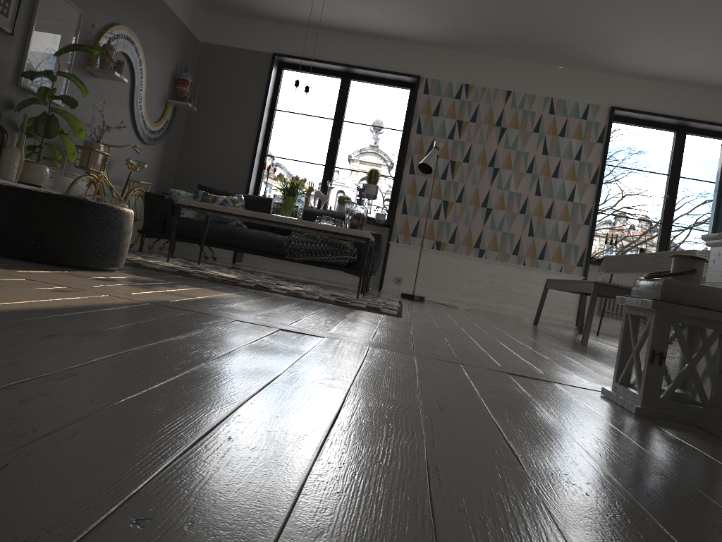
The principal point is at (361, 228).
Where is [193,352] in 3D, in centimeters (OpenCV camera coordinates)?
(-39, 29, 145)

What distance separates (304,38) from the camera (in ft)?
25.2

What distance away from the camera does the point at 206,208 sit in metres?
4.57

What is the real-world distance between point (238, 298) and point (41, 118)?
2.51 meters

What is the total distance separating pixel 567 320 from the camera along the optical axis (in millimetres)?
7196

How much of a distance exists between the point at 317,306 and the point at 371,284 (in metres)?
4.27

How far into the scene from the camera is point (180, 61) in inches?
286

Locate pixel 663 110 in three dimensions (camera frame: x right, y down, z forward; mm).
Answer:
(3538, -1379, 7306)

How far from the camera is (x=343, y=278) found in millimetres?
7699

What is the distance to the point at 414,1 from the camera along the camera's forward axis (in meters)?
6.37

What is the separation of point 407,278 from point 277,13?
349 centimetres

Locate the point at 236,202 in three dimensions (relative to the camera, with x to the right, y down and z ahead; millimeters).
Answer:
(-1255, -256, 6289)

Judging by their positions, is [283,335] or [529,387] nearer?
[529,387]

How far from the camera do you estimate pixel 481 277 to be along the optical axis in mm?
7314

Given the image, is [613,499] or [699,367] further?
[699,367]

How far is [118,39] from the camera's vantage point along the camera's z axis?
5342 millimetres

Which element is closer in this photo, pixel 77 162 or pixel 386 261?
pixel 77 162

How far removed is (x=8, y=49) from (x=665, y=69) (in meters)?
6.39

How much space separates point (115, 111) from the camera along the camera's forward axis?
19.7 ft

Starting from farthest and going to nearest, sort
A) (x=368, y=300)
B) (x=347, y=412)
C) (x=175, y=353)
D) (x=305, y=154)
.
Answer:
(x=305, y=154) > (x=368, y=300) > (x=175, y=353) > (x=347, y=412)

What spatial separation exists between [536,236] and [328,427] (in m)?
6.63

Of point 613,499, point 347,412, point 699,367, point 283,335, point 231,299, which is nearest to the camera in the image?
point 613,499

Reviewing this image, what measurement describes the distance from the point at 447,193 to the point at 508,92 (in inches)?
55.6
